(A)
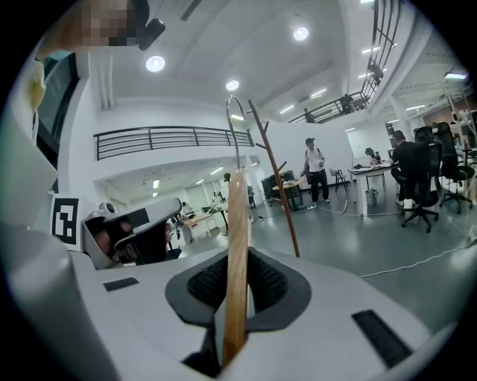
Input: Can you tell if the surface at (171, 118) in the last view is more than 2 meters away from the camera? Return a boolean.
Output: true
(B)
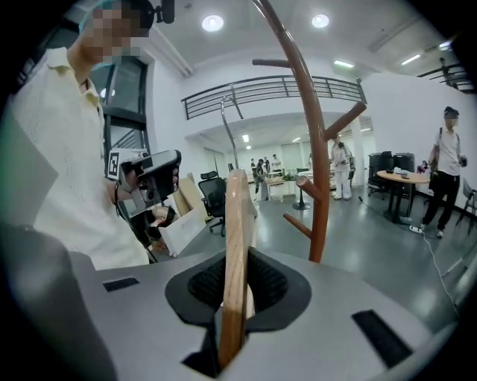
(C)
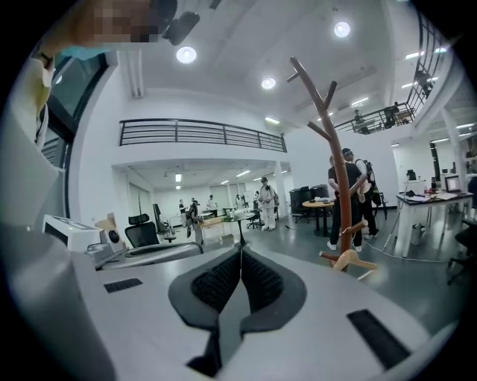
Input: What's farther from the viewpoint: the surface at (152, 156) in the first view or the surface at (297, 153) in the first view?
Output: The surface at (297, 153) in the first view.
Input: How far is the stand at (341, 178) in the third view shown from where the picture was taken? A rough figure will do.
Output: Its depth is about 0.3 meters.
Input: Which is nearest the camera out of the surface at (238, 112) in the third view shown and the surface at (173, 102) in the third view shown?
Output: It's the surface at (173, 102) in the third view shown.
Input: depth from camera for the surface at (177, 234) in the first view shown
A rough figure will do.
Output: It's 3.6 meters away.
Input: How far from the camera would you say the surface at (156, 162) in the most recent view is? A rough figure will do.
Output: About 2.6 meters from the camera.
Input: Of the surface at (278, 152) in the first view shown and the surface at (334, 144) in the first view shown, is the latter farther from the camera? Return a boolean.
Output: false
